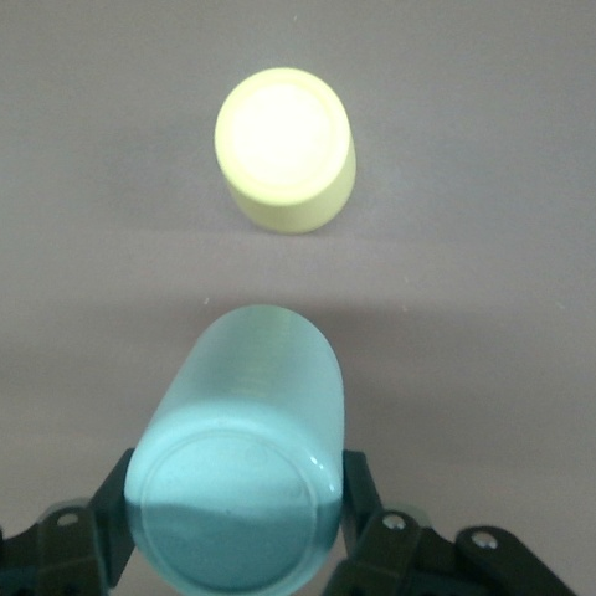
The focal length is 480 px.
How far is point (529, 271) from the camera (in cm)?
27.2
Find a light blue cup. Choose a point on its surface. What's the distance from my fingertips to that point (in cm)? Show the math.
Where the fingertips would meet: pixel (248, 474), depth ≈ 16.4 cm
Light blue cup: pixel (234, 481), depth ≈ 11.6 cm
Ahead = object depth - fingertip depth = 11.6 - 16.4 = -4.8 cm
Right of the fingertips ≈ 0.0 cm
Down from the fingertips ≈ -1.6 cm
Straight-line distance = √(ahead² + right² + down²) = √((-4.8)² + 0.0² + (-1.6)²) = 5.1 cm
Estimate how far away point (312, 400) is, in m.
0.138
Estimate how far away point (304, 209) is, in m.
0.217
